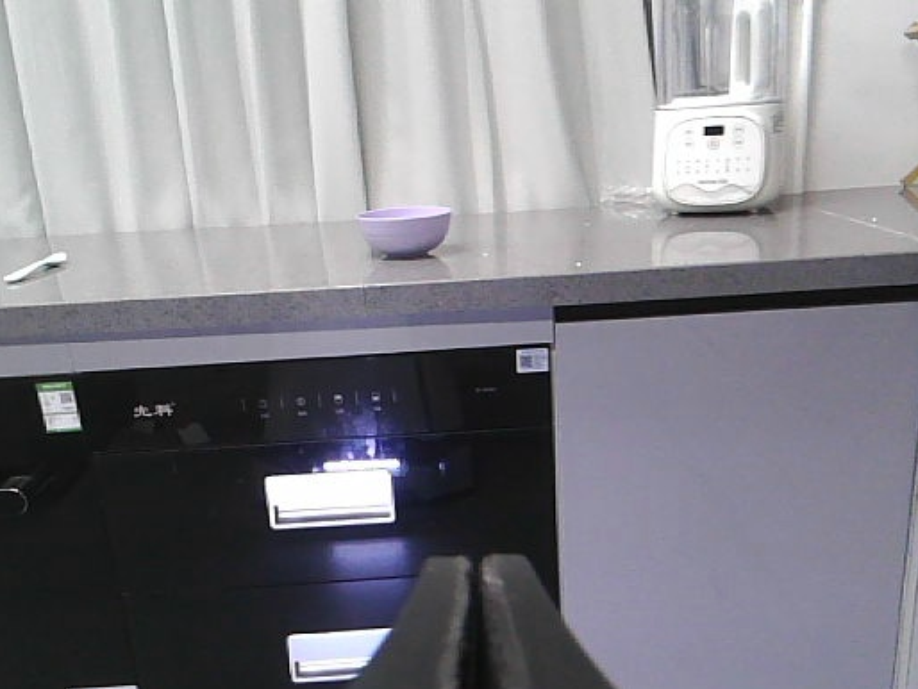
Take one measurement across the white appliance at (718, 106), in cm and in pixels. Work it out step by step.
Physical size ≈ 18.7 cm
Edges: (658, 106), (783, 106)
Size in pixels = 783 - 658 = 125 px
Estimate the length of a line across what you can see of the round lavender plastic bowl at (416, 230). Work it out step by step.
Physical size ≈ 11.0 cm
Edges: (364, 235), (446, 228)
Size in pixels = √((446 - 364)² + (235 - 228)²) = 82 px
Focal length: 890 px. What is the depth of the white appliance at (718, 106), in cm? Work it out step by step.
Distance from the camera = focal length · physical size / size in pixels = 890 · 18.7 / 125 = 133.1 cm
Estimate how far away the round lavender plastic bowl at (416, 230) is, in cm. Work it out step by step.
Distance from the camera = focal length · physical size / size in pixels = 890 · 11.0 / 82 = 119.4 cm
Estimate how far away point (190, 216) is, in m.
1.659
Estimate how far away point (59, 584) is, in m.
1.184
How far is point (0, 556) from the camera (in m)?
1.166
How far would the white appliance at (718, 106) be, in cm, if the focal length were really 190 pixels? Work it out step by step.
Distance from the camera = focal length · physical size / size in pixels = 190 · 18.7 / 125 = 28.4 cm
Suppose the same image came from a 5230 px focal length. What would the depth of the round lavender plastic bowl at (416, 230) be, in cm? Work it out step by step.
Distance from the camera = focal length · physical size / size in pixels = 5230 · 11.0 / 82 = 701.6 cm
